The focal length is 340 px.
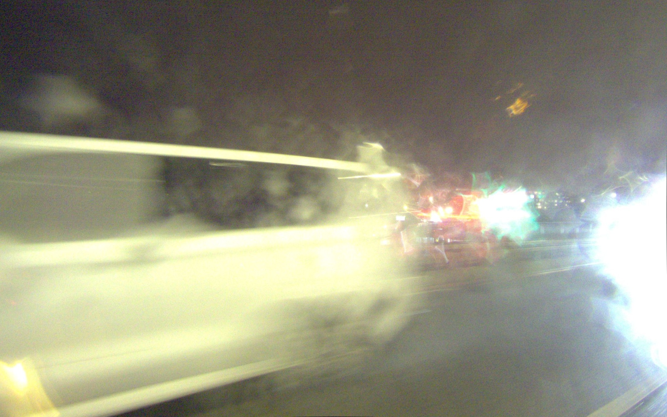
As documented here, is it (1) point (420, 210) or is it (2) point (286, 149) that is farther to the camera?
(1) point (420, 210)

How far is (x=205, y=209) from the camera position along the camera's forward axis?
2.35 metres

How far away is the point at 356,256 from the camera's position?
9.80ft

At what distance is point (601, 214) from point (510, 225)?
1731cm

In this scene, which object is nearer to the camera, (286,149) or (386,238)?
(286,149)

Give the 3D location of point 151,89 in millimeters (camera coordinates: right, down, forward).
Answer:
(-1009, -638, 1874)

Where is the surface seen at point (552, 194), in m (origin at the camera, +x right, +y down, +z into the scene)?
(36.68, -2.76, 57.98)

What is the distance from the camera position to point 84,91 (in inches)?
80.3

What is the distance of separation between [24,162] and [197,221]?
974mm

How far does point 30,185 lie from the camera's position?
1.99m

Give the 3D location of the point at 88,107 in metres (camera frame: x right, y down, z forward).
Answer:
(-1.43, -0.57, 1.98)

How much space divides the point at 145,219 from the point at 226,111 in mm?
951

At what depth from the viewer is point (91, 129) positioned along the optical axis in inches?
86.6

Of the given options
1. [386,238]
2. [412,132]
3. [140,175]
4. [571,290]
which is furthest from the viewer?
[571,290]

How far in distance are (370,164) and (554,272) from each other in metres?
8.13

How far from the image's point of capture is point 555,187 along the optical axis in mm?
57941

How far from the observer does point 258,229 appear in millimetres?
2559

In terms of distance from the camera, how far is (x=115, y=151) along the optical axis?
2.24 meters

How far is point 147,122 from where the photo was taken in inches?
90.9

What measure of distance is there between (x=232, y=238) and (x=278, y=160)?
0.73 metres

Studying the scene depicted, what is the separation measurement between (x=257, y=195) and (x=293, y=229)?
1.29 feet

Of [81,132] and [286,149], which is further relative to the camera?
[286,149]

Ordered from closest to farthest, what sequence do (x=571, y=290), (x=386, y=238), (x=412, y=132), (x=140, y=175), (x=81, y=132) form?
(x=81, y=132) < (x=140, y=175) < (x=386, y=238) < (x=412, y=132) < (x=571, y=290)
